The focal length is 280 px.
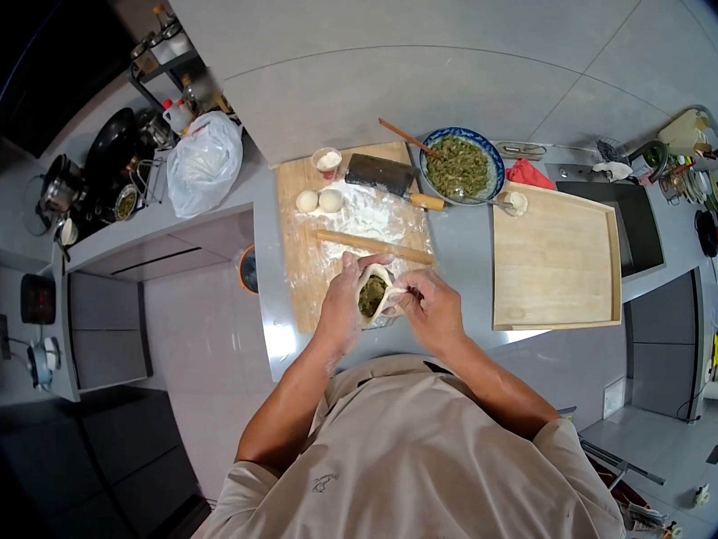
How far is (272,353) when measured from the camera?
653mm

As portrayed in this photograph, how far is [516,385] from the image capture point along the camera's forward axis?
1.098 feet

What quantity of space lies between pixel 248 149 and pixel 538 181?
87.5 centimetres

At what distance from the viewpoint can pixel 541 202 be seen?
65.5 cm

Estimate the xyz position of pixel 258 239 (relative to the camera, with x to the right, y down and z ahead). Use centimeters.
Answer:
(-26.8, -8.0, 70.0)

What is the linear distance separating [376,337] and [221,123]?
28.29 inches

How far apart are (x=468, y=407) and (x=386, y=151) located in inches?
24.78

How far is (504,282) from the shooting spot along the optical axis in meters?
0.640

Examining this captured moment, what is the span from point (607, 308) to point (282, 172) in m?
1.084

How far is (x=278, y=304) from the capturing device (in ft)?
2.225

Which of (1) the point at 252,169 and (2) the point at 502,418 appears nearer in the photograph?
(2) the point at 502,418

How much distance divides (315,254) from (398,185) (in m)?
0.268

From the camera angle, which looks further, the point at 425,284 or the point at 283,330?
the point at 283,330

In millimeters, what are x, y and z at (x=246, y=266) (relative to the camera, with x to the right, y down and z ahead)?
(-511, -13, 1183)

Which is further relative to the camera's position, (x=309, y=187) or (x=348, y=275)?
(x=309, y=187)

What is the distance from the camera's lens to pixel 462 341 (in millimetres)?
345

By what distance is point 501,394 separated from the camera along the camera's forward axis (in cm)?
32.8

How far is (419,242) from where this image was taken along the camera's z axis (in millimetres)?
649

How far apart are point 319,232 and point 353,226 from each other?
8.5cm

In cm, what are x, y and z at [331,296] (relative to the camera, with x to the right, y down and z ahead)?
(-3.3, 3.2, 33.7)

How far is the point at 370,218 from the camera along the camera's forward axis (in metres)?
0.671
